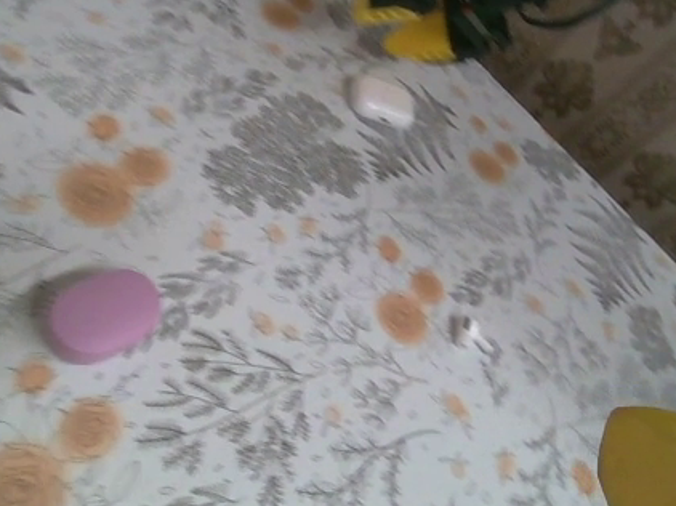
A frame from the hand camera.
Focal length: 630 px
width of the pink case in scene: 4.2 centimeters
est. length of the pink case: 6.0 centimeters
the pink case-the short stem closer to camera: The pink case
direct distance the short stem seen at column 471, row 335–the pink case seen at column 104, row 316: 25.4 centimeters
